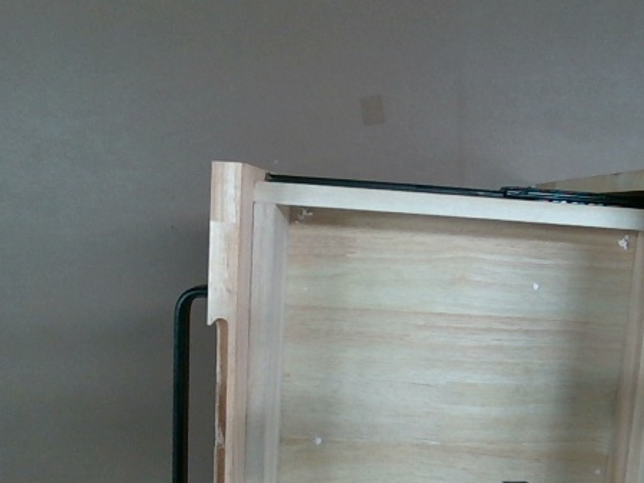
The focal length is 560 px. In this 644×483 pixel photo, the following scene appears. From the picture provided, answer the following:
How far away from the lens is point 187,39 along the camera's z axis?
62.3cm

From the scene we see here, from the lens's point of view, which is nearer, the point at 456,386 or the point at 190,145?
the point at 456,386

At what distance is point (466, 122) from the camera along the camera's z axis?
1.985 feet

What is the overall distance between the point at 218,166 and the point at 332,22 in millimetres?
359

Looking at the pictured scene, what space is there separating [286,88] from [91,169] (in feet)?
0.76

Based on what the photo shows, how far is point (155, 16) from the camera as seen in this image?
0.62 metres

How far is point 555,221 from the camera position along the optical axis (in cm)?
33.6

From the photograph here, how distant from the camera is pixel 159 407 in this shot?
65.1 centimetres

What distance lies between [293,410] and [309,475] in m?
0.06

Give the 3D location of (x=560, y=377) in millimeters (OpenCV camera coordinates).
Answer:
(183, 104, 405)

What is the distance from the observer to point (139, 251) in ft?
2.10

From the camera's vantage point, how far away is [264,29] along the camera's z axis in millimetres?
616

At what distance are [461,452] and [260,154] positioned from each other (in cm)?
37.5

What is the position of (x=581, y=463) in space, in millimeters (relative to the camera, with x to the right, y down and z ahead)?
(204, 175, 407)

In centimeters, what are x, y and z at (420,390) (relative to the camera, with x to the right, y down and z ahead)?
(7.6, 11.5, 41.5)

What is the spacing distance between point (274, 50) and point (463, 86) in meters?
0.21

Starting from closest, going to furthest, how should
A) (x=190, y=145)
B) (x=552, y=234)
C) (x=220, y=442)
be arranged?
(x=220, y=442) → (x=552, y=234) → (x=190, y=145)

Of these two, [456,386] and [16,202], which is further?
[16,202]

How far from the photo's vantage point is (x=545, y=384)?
1.332 ft

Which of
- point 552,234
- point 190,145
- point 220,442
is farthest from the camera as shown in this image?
point 190,145

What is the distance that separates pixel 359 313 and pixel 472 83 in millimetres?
322

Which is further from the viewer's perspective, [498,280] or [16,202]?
[16,202]

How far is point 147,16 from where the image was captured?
62.5cm
